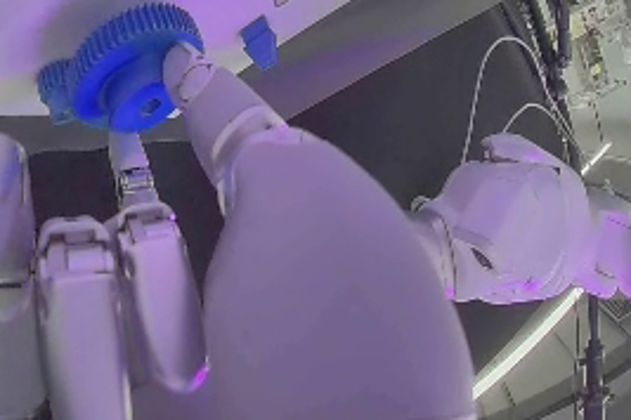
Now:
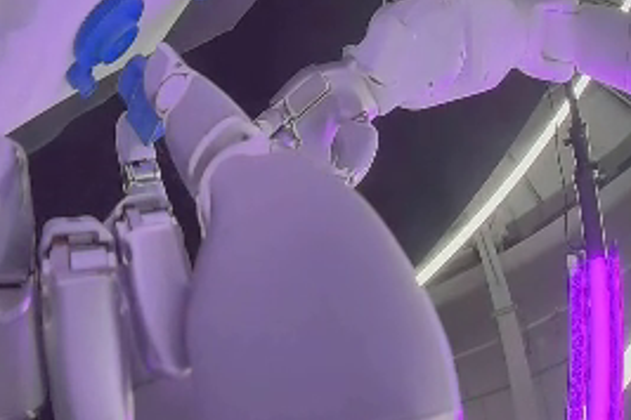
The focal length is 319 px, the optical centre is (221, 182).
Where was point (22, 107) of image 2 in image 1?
out of view
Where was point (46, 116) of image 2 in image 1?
[9, 123]
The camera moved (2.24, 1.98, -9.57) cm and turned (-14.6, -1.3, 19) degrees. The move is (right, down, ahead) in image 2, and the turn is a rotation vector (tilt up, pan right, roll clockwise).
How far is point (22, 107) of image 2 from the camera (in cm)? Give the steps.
Same point in image 1: out of view, so can't triangulate
Depth by eye ≈ 20.8 cm
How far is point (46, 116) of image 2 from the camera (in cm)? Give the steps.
Same point in image 1: (9, 123)
Lens distortion: too large to triangulate
Depth by eye ≈ 26.4 cm
